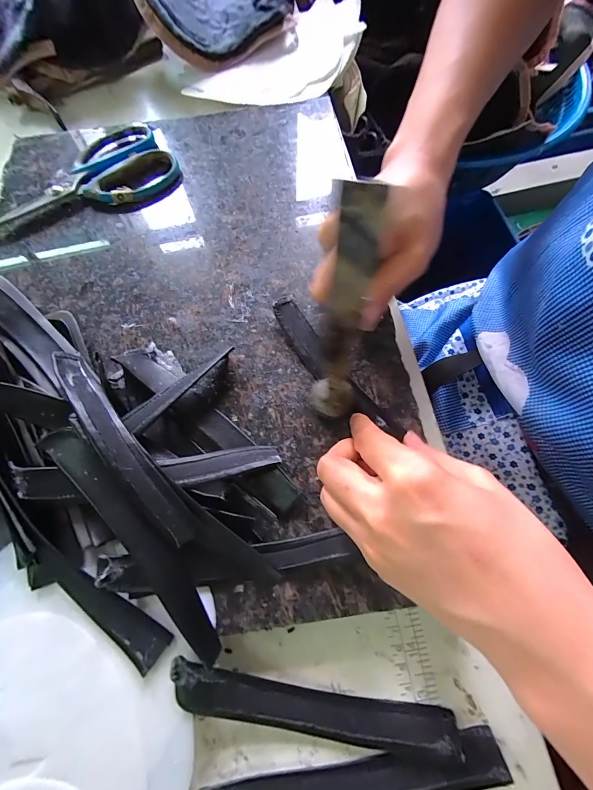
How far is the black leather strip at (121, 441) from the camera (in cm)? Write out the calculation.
Edge pixels: (55, 353), (185, 543)
Physical span ≈ 14.9 cm
Span in the image = √((185 − 55)² + (543 − 353)²) = 230 px
Focal length ≈ 330 px
Depth = focal length × physical span / span in the image = 330 × 14.9 / 230 = 21.4 cm
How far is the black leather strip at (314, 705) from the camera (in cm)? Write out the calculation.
Edge pixels: (174, 684), (458, 739)
Physical span ≈ 16.4 cm
Span in the image = √((458 − 174)² + (739 − 684)²) = 289 px
Depth = focal length × physical span / span in the image = 330 × 16.4 / 289 = 18.7 cm
